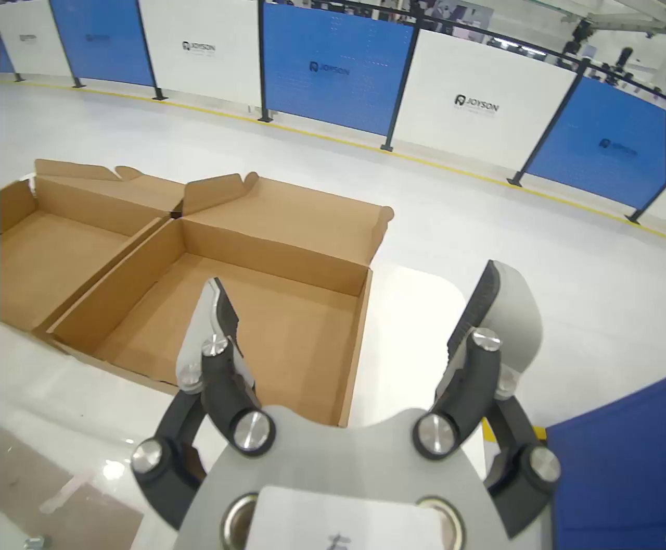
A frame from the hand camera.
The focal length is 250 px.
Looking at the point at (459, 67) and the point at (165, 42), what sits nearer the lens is the point at (459, 67).
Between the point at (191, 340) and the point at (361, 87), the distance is 2.61 m.
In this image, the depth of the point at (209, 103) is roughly 2.69 m.
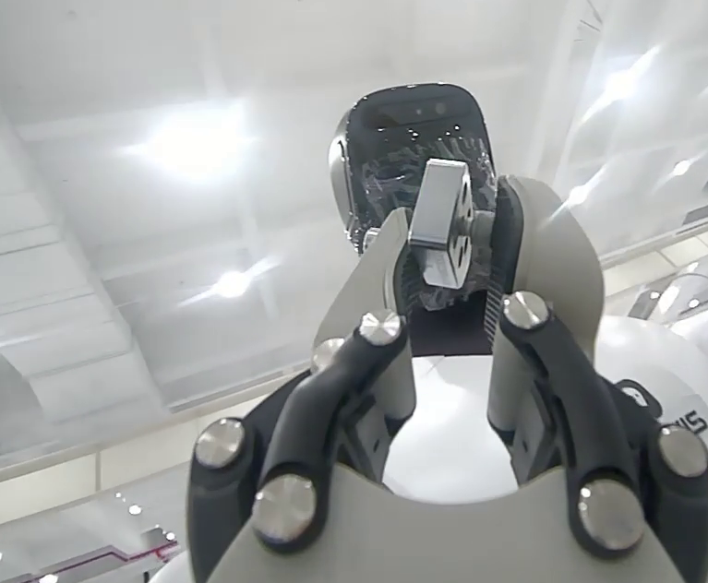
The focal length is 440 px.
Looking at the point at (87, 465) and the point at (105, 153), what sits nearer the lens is the point at (105, 153).
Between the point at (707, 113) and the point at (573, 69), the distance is 1.86 m.
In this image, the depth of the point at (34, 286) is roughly 3.91 m.
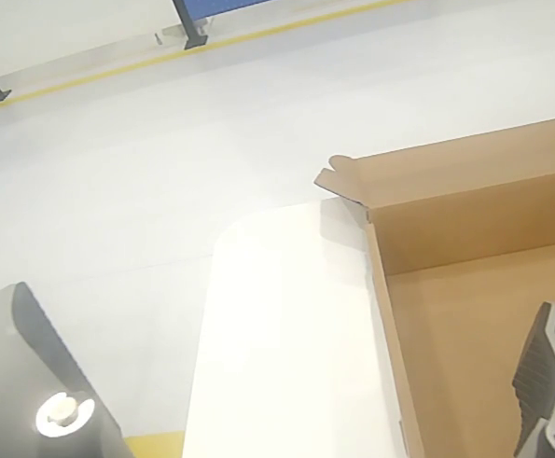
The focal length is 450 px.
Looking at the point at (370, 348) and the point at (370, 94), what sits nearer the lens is the point at (370, 348).
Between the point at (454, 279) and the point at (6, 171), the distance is 2.72 m.
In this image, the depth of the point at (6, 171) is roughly 2.55 m.
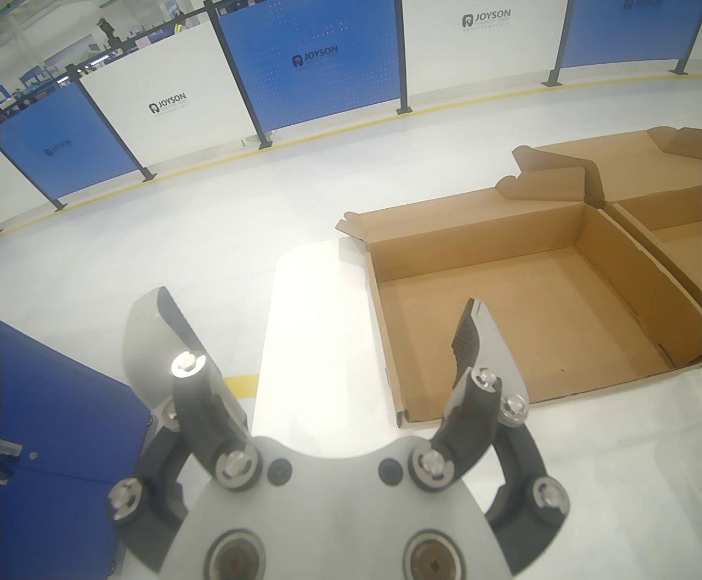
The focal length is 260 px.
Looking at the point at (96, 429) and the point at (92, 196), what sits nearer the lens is the point at (96, 429).
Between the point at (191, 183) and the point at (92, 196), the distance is 1.70 m.
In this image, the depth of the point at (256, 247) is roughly 1.75 m.
